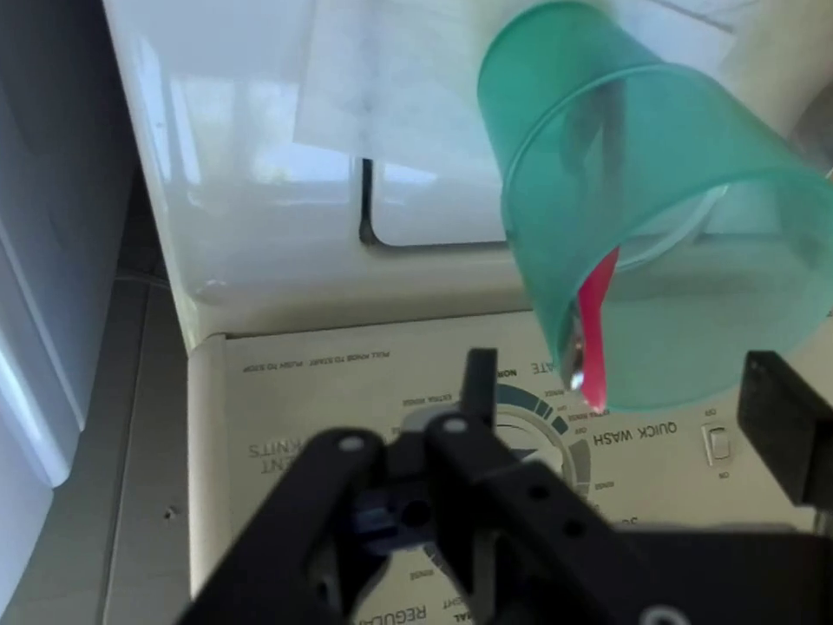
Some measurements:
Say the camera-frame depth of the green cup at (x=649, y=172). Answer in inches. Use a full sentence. The estimated depth of the green cup at (x=649, y=172) from the camera is 6.1 inches.
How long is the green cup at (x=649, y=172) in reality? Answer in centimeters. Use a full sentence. The true length of the green cup at (x=649, y=172), not its pixel size, is 14.7 centimeters.
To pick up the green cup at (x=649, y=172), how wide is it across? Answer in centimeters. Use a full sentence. Measured across, the green cup at (x=649, y=172) comes to 8.1 centimeters.
